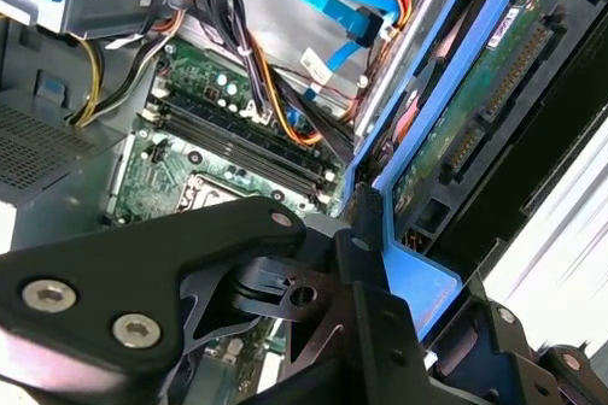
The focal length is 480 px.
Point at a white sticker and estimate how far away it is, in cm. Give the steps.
Position in the image: (314, 63)
Edge pixels: (304, 52), (327, 82)
Size in pixels = sqrt((327 - 304)^2 + (82 - 52)^2) = 38 px
True size: about 2.7 cm
Depth = focal length * true size / size in pixels = 480 * 2.7 / 38 = 34.1 cm
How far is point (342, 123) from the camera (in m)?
0.339
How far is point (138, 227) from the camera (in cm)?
8.2
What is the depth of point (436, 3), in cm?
23.5
